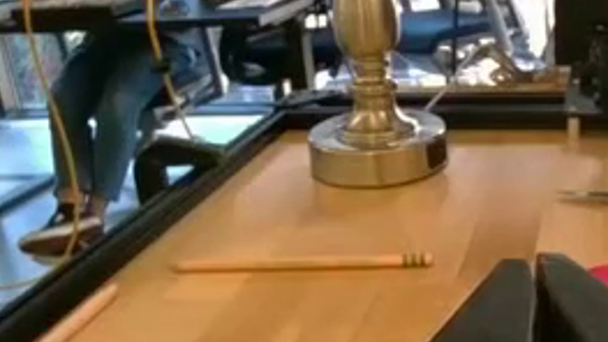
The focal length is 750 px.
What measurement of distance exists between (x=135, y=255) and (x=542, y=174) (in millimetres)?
330

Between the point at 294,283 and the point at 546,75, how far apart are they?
1.516 feet

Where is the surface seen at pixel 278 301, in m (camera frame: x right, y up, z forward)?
(-0.013, -0.083, 0.488)

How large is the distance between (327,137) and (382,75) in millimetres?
79

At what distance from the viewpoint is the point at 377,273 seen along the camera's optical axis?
0.500 meters

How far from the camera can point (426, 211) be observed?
58.7 centimetres

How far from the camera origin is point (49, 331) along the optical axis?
1.587 feet

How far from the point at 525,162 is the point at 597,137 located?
0.307 feet

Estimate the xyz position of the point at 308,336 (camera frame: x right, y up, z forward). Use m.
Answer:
(0.005, -0.096, 0.443)

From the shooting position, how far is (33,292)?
0.511m

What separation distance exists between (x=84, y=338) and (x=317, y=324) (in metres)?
0.140

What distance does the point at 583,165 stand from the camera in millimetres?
629

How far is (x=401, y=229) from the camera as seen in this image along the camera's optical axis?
562 mm

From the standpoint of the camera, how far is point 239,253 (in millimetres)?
564

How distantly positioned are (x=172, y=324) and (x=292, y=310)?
7.2 centimetres

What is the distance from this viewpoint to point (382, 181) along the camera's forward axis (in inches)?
25.59

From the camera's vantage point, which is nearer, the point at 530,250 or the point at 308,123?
the point at 530,250

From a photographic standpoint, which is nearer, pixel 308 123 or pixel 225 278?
pixel 225 278

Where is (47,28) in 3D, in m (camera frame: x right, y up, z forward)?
(-0.819, 0.470, 2.686)

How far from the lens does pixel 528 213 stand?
21.84 inches
